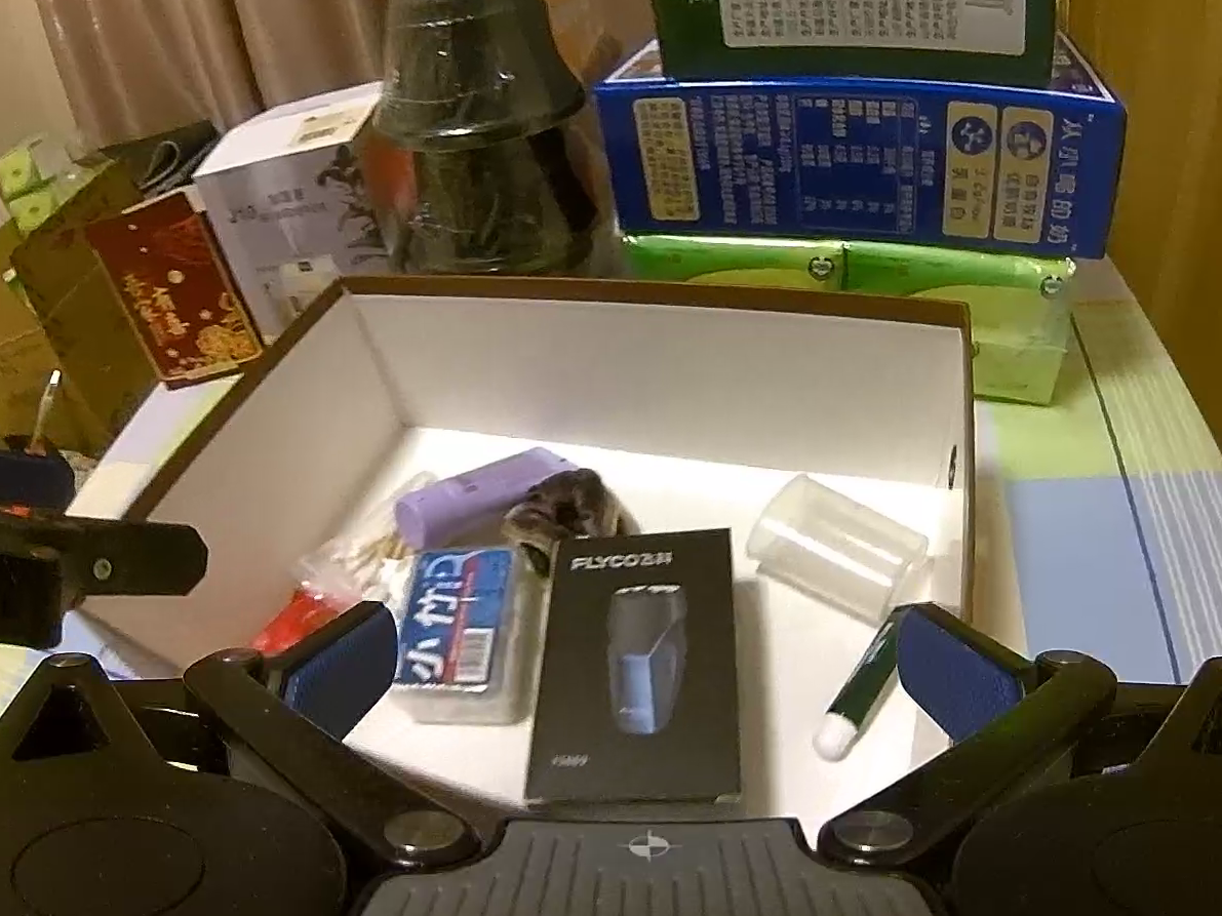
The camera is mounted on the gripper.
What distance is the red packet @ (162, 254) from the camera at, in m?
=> 0.469 m
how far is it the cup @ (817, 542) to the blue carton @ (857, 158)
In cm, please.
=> 19.3 cm
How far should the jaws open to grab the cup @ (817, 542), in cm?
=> 4.9 cm
